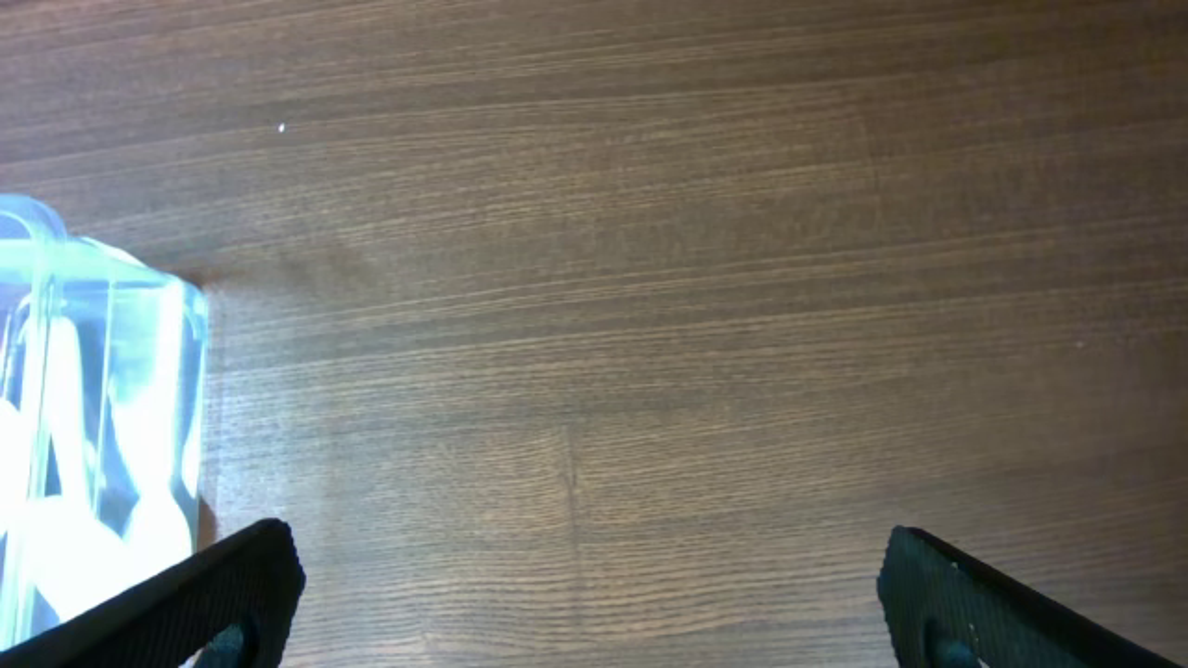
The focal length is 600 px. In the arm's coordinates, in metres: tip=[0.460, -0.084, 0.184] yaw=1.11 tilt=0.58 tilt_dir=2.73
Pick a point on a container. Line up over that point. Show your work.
Container: pixel (101, 316)
Going straight down, the gripper lands at: (602, 466)
Gap right in the image ≈ -0.259 m
Gap up in the image ≈ 0.072 m
Image right, in the arm's axes = (cos(yaw), sin(yaw)) = (cos(1.11), sin(1.11)) = (0.445, 0.896)
Image up, in the arm's axes = (-sin(yaw), cos(yaw)) = (-0.896, 0.445)
Move = gap right × image right + gap up × image up = -0.259 × (0.445, 0.896) + 0.072 × (-0.896, 0.445) = (-0.180, -0.200) m
Target = tip + move = (0.460, -0.084) + (-0.180, -0.200) = (0.280, -0.284) m
Length of the move = √((-0.180)² + (-0.200)²) = 0.269 m
Lined up before moving (within 0.02 m)? 0.269 ≥ 0.02, so no
